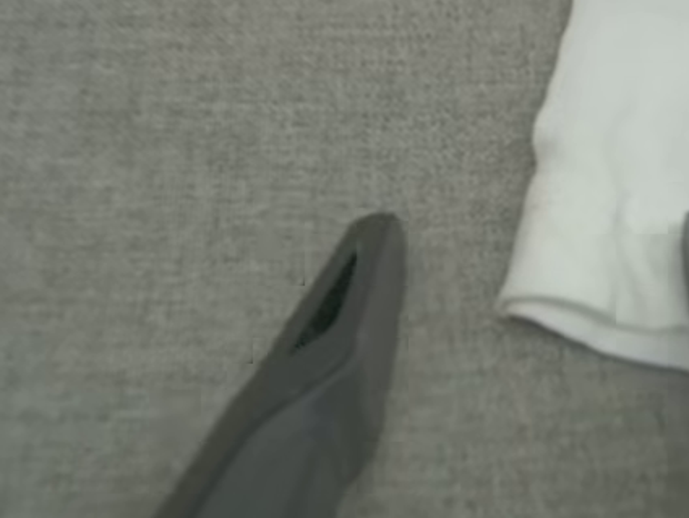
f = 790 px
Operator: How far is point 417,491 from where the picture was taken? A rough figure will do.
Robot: 3 inches
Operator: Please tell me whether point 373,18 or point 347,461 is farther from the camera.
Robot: point 373,18
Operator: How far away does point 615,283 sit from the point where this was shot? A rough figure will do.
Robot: 4 inches
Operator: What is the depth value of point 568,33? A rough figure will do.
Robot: 4 inches
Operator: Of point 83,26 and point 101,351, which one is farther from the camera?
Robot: point 83,26
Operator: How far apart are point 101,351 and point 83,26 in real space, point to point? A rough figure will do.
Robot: 2 inches
